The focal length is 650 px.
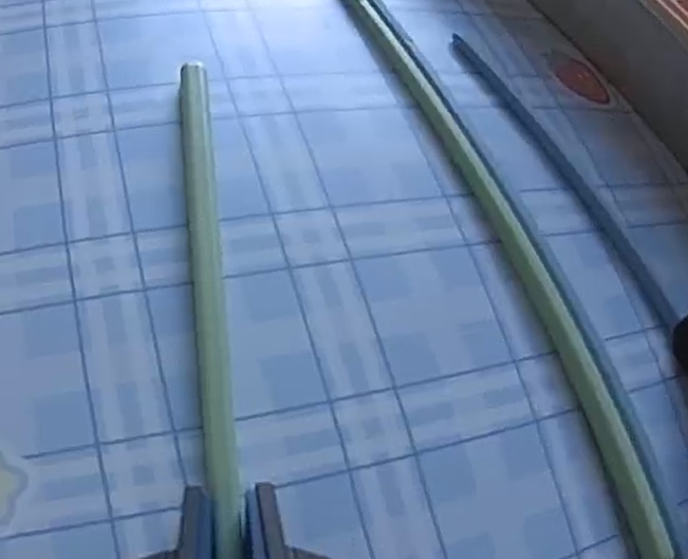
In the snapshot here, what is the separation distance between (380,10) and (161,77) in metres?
0.084

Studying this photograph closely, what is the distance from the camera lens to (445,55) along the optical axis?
219mm

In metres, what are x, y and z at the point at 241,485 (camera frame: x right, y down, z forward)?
(-0.020, 0.042, 0.128)

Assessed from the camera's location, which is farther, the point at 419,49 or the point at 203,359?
the point at 419,49

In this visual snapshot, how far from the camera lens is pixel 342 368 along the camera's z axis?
0.148 m

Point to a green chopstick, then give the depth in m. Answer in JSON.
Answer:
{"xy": [202, 223], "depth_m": 0.155}

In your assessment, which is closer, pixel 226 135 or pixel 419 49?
pixel 226 135

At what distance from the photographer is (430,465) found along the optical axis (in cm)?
14.2

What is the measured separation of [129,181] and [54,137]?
0.026 m

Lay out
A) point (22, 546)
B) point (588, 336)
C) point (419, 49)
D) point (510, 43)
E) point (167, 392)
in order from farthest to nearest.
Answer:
1. point (510, 43)
2. point (419, 49)
3. point (588, 336)
4. point (167, 392)
5. point (22, 546)

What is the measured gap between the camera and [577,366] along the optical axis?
0.163m

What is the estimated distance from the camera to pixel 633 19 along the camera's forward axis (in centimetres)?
21.7

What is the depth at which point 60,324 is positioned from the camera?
13.4 cm

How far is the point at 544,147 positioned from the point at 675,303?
0.216ft

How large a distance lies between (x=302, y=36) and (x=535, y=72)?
0.089 m

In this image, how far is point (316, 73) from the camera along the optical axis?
19.6cm

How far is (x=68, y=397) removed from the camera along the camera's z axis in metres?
0.127

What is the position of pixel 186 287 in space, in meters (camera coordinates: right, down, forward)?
(-0.036, 0.002, 0.147)
